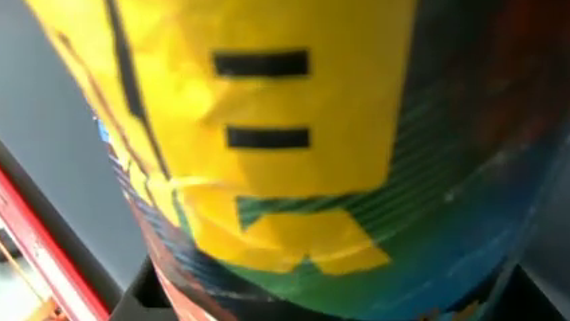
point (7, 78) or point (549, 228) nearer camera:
Point (549, 228).
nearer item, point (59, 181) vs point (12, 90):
Point (59, 181).
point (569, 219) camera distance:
18.7 centimeters.
